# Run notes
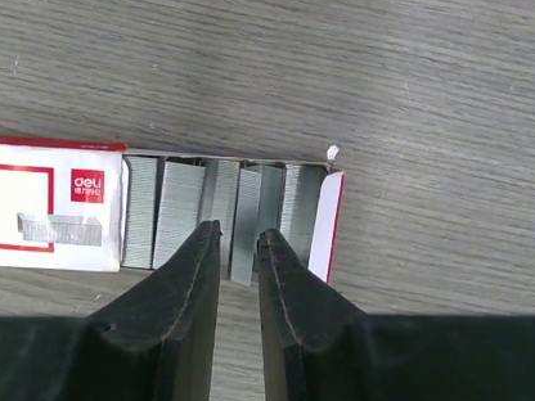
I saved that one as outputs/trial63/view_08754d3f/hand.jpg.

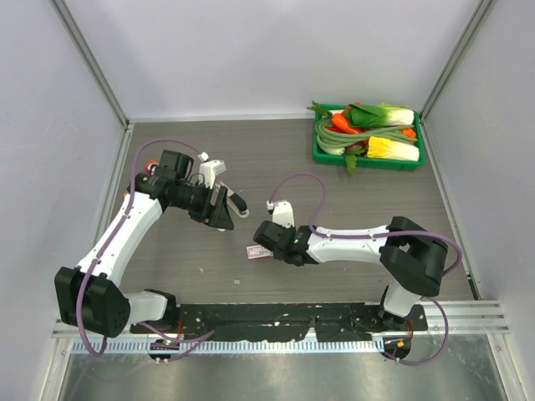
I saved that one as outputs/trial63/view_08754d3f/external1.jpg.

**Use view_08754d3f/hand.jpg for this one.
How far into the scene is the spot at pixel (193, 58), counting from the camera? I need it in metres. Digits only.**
0.152

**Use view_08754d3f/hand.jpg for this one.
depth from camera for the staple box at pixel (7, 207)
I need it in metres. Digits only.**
0.149

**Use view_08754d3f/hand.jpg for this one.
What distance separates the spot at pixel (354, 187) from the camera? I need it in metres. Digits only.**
0.164

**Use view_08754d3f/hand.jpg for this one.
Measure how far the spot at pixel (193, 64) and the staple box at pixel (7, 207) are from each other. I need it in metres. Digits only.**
0.071

